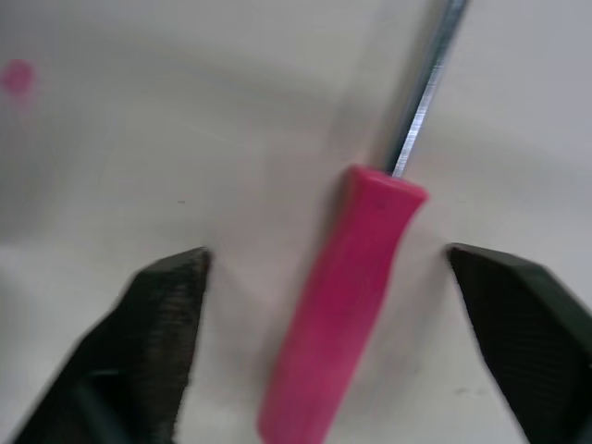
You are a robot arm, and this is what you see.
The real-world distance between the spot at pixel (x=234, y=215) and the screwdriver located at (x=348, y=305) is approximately 40 millimeters.
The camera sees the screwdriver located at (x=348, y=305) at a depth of 101 millimeters.
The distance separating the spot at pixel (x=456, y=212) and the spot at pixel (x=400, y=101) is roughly 33 millimeters.
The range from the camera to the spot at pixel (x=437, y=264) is 104 millimeters.
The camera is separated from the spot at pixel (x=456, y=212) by 99 millimeters.
